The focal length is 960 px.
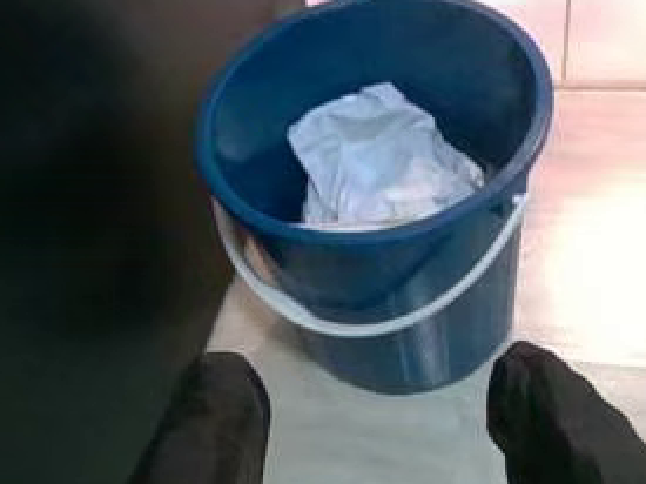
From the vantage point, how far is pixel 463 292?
76.6 centimetres

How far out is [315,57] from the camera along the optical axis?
881 mm

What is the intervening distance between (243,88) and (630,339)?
1.397 feet

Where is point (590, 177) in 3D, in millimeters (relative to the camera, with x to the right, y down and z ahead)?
(286, -70, 1030)

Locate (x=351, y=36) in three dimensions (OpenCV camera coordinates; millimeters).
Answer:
(25, -189, 878)

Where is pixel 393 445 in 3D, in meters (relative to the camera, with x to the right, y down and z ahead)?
(0.063, 0.184, 0.868)

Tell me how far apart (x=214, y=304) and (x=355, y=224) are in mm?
214

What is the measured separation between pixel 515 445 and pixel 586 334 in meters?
0.846

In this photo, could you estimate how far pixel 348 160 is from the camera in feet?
2.929

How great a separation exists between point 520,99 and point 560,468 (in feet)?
2.410

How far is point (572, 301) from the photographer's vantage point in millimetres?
933

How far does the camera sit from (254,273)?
83.5 cm

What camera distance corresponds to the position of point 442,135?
92.0 cm

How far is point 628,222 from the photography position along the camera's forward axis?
0.982 metres

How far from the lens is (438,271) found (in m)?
0.725

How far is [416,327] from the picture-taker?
30.94 inches
